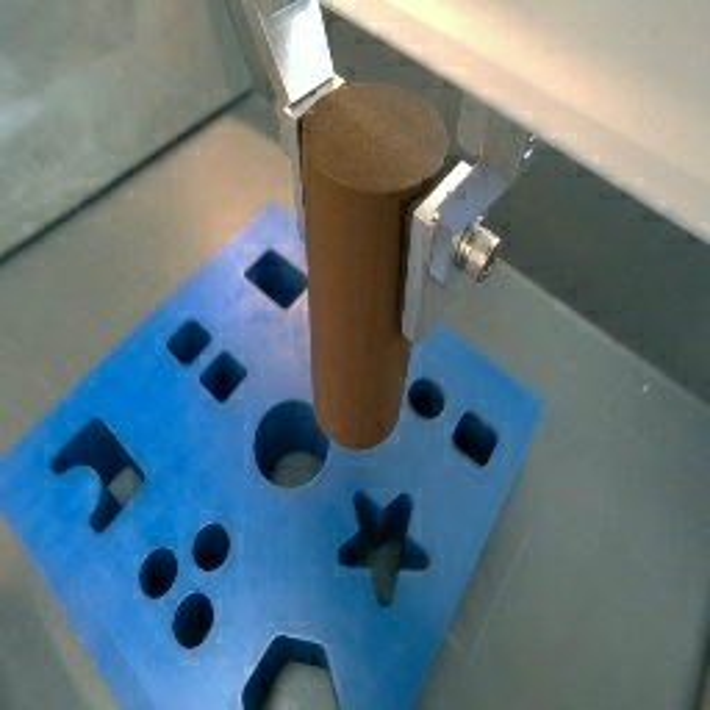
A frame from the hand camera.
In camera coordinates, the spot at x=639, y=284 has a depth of 31.2 centimeters.
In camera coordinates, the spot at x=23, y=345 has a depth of 33.4 centimeters.
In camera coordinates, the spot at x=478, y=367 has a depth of 27.1 centimeters.
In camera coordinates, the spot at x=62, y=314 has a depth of 35.0 centimeters.
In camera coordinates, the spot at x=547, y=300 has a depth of 36.4 centimeters.
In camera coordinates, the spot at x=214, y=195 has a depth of 42.1 centimeters.
